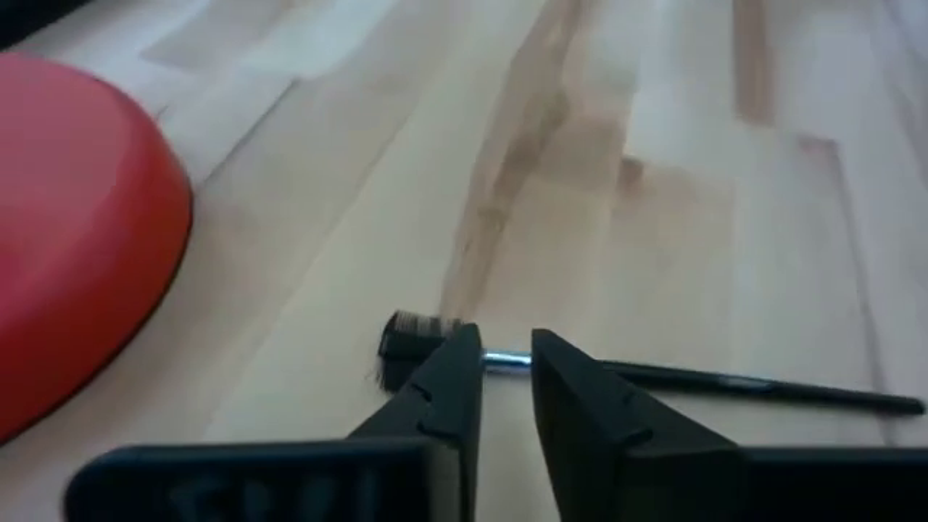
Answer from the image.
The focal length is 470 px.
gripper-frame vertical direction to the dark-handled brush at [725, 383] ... down
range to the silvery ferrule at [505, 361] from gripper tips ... 1.0 in
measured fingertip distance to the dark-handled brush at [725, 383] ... 2.7 in
